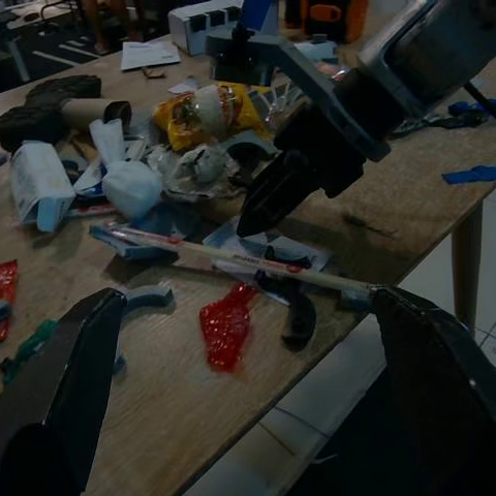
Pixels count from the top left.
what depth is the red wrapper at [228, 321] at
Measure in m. about 0.272 meters
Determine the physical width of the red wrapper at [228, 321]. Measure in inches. about 1.3 inches
